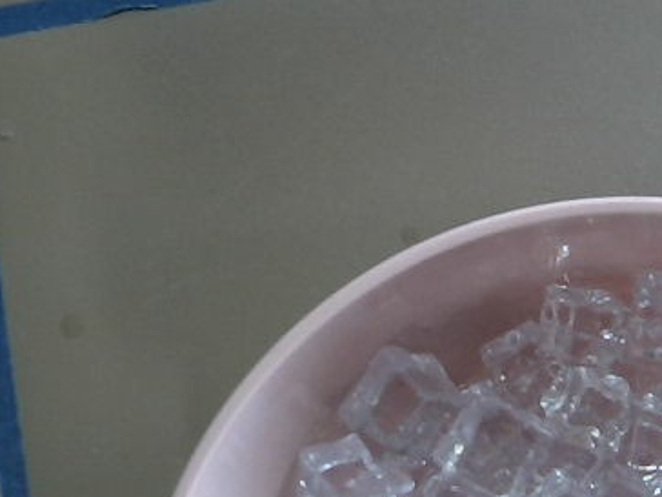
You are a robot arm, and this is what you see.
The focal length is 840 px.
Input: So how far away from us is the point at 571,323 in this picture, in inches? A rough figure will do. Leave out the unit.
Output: 9
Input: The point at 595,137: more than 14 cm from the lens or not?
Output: yes
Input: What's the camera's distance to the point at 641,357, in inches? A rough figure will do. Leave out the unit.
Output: 9
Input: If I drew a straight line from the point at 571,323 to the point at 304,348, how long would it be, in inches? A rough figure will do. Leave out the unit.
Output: 3
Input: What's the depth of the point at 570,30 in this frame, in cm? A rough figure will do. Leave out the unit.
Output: 26
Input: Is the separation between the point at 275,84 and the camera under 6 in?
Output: no
